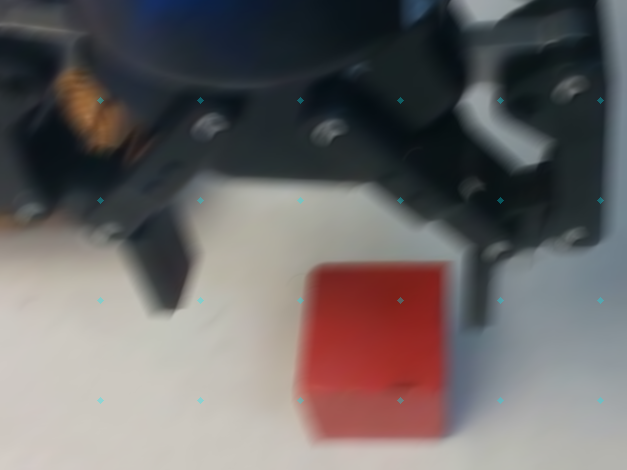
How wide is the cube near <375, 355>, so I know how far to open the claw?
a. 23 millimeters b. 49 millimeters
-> b. 49 millimeters
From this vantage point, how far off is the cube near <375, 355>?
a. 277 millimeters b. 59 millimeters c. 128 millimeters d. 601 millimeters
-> a. 277 millimeters
